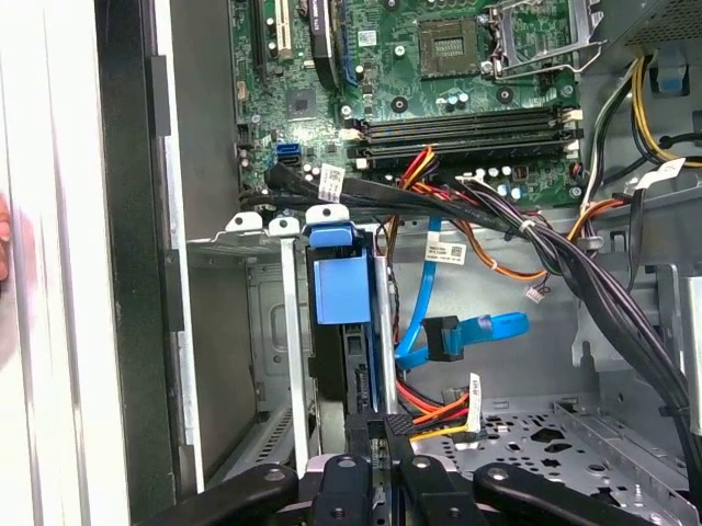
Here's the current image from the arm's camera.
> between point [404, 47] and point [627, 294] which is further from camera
point [404, 47]
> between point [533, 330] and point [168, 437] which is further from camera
point [533, 330]
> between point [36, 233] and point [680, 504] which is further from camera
point [36, 233]
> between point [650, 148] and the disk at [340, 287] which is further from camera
point [650, 148]
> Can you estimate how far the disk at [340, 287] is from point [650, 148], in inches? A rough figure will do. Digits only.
9
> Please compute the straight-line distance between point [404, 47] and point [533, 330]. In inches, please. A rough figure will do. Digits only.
9
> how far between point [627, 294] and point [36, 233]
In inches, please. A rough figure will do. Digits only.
17
